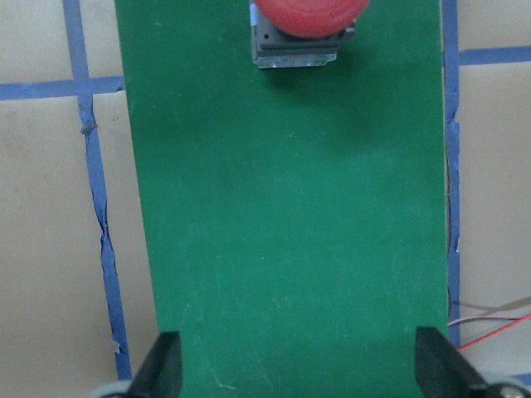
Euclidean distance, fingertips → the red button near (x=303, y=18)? It measures 12 cm.
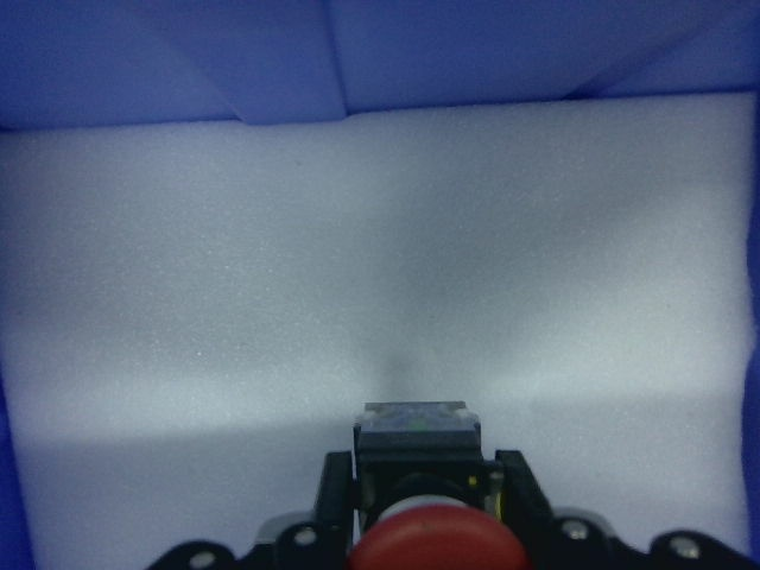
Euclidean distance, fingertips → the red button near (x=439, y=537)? It measures 5 cm.
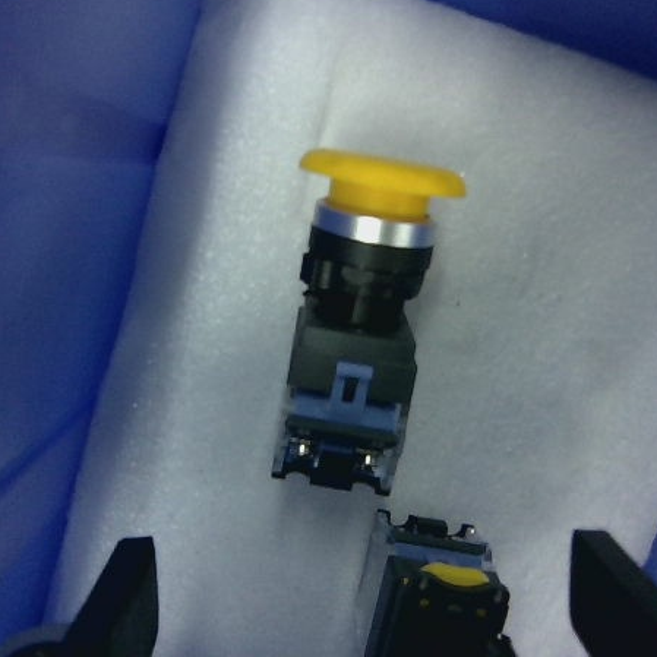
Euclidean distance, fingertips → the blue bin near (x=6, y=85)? It measures 12 cm.
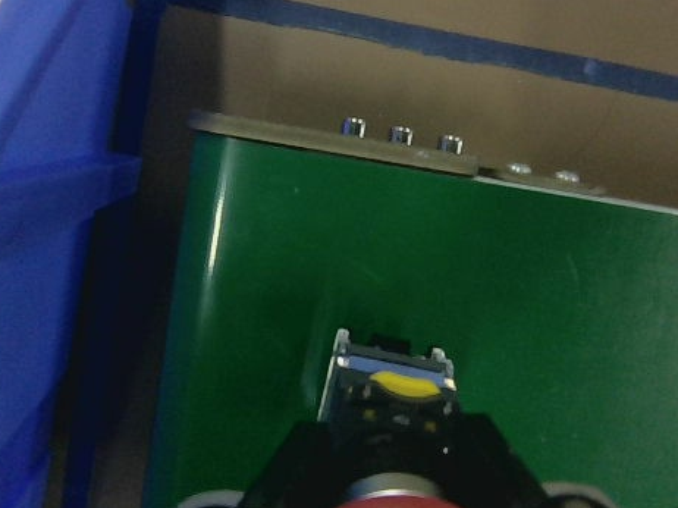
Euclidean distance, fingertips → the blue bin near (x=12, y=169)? It measures 11 cm.
